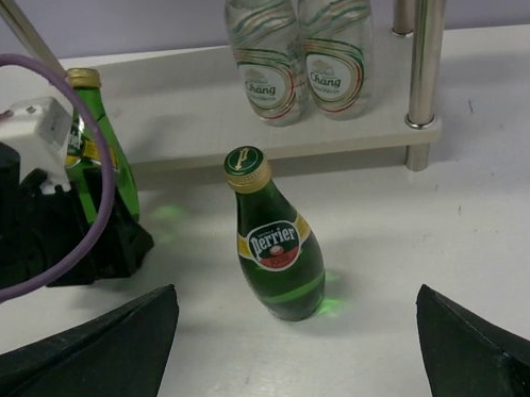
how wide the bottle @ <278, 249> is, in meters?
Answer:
around 0.053 m
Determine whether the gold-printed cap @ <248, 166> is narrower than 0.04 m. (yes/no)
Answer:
yes
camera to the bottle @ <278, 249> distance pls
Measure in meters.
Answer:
around 0.300 m
